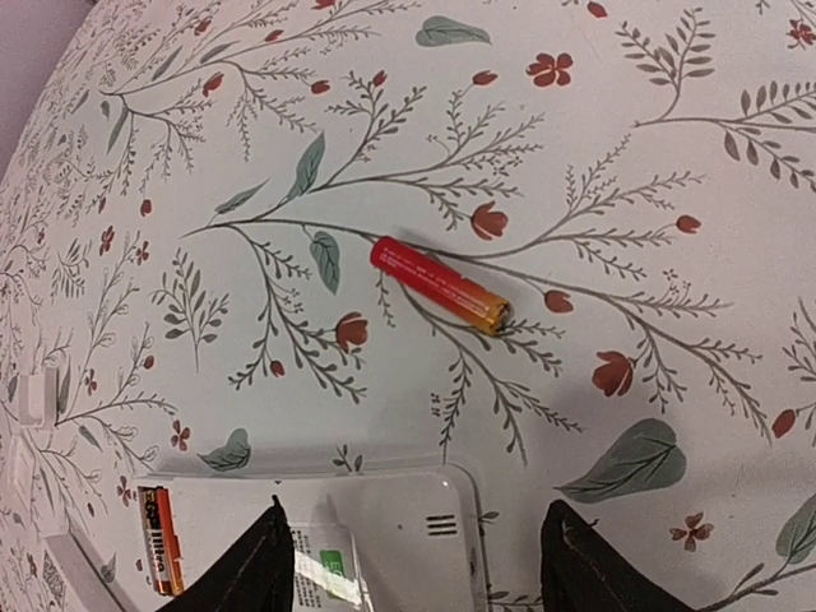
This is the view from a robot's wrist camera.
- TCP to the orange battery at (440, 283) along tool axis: 4.5 cm
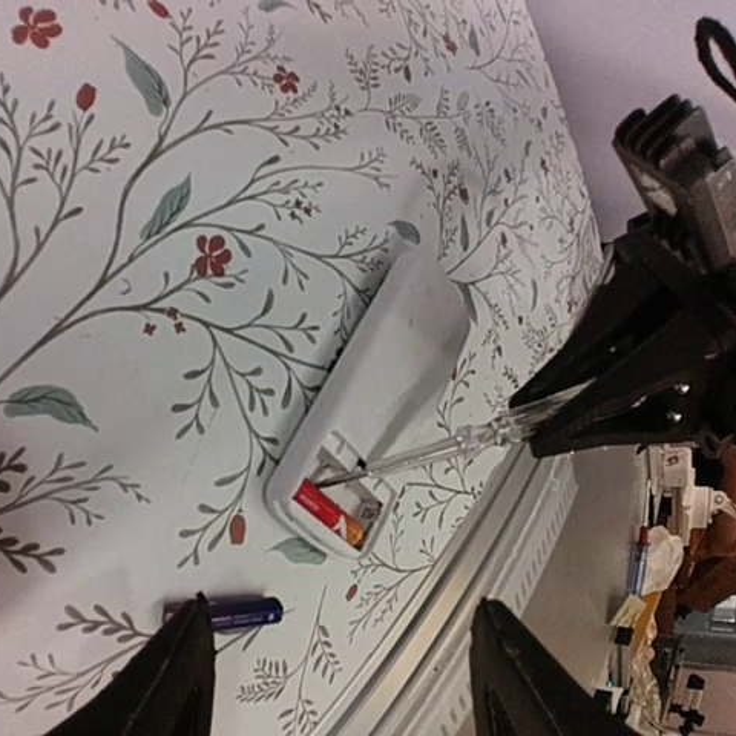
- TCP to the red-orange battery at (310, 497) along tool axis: 7.9 cm
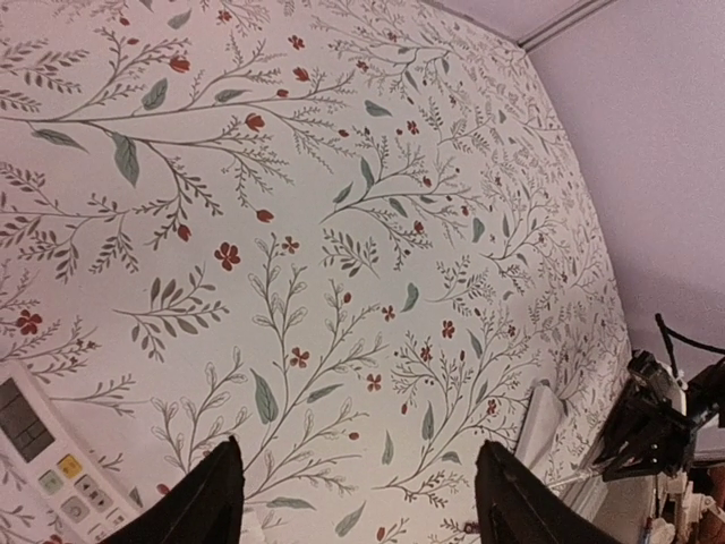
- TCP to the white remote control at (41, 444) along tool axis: 1.7 cm
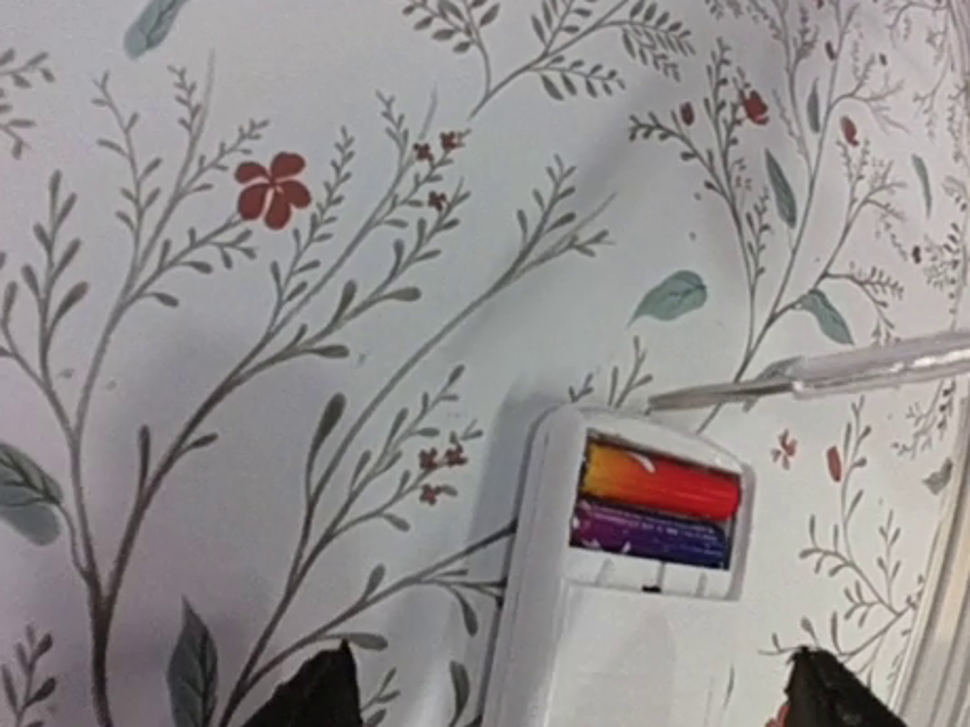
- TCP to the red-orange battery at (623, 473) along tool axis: 4.8 cm
